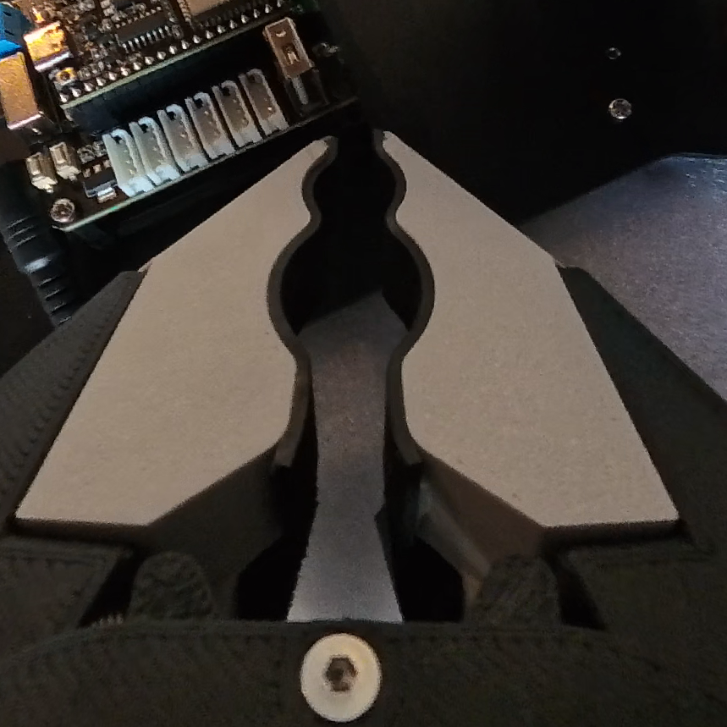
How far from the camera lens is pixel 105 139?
0.426 feet

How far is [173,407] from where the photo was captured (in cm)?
7.9

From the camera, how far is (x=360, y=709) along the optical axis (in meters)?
0.058

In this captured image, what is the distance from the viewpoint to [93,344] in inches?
3.38

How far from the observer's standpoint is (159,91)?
13.0cm

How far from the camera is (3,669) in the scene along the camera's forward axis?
0.058 m

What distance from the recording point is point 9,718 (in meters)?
0.056

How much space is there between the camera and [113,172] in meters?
0.133

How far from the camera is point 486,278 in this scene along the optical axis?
3.70 inches
